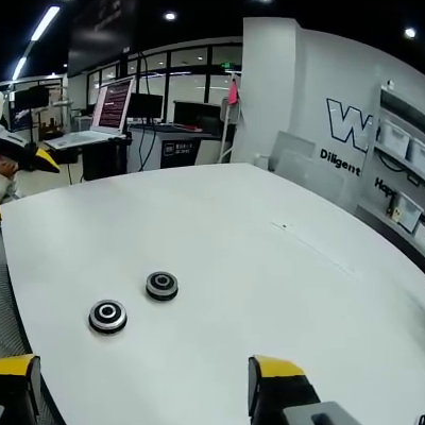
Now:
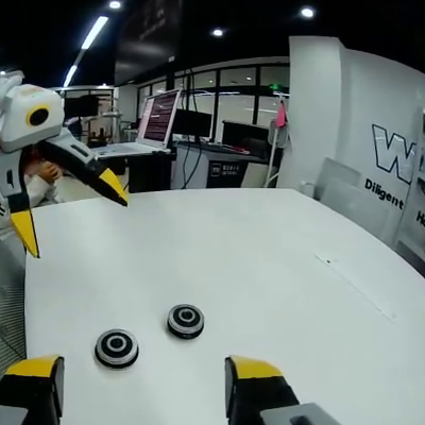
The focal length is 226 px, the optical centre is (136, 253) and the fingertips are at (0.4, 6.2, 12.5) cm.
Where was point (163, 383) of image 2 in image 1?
[151, 340]
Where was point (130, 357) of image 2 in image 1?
[120, 322]
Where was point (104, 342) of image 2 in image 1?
[97, 311]
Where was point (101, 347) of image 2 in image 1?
[94, 316]
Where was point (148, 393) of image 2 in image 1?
[138, 355]
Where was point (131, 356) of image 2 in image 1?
[121, 321]
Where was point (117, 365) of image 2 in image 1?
[110, 330]
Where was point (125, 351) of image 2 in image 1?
[116, 317]
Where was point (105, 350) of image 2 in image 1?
[98, 318]
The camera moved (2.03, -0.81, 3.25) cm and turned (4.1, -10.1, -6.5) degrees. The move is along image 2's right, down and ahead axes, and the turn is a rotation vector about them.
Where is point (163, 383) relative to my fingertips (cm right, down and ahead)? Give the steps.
Match in image 1: (151, 340)
Lens distortion: too large to triangulate
Depth by eye ~ 19.1 cm
Right of the camera ~ 2.6 cm
Down from the camera ~ 12.5 cm
Offset = (right, down, depth) - fingertips = (2.6, 12.5, 19.1) - (0.4, 6.2, 12.5) = (2.2, 6.3, 6.6) cm
Would the fingertips close on that exact spot? no
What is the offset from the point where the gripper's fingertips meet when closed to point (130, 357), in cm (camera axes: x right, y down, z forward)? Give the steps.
Match in image 1: (120, 322)
Lens distortion: small
Corrected for the turn = (120, 322) rotated by (-4.1, 10.1, 6.5) degrees = (151, 340)
Disparity in x = 151 - 130 = 21 px
Pixels from centre = 151 - 136 = 15 px
Depth = (focal length * move right - pixels from centre * move ahead) / disparity = (226 * 2.03 - 15 * 3.25) / 21 = (458.78 - 48.75) / 21 = 410.03 / 21 = 19.5 cm
Right of the camera ~ -0.6 cm
Down from the camera ~ 9.7 cm
Offset = (right, down, depth) - fingertips = (-0.6, 9.7, 19.5) - (0.4, 6.2, 12.5) = (-1.0, 3.5, 7.0) cm
Would the fingertips close on that exact spot? no
